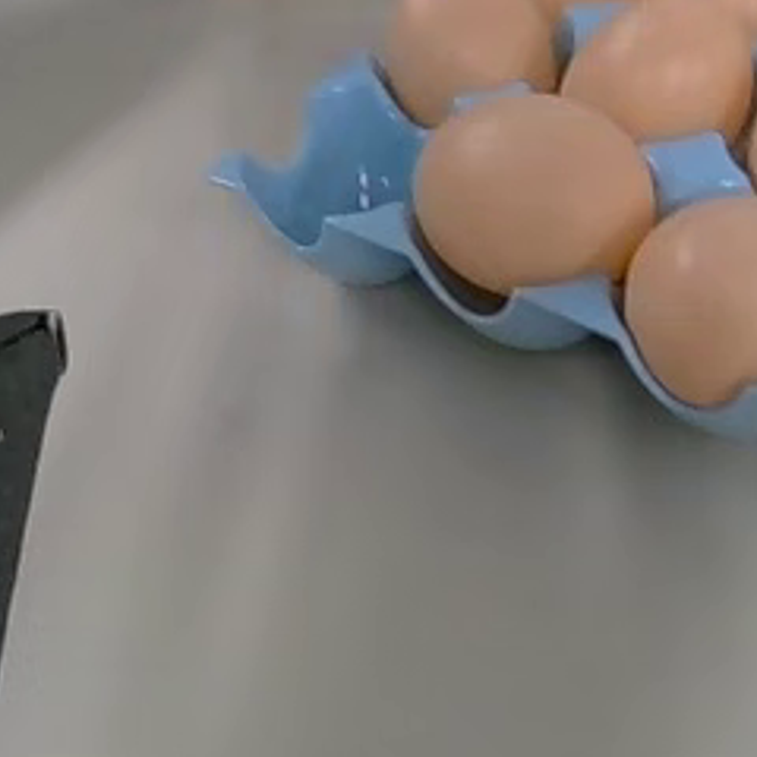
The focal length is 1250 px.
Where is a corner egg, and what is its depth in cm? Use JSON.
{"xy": [465, 29], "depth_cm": 28.5}
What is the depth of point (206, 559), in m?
0.237
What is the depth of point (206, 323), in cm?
28.7
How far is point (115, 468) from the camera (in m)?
0.256
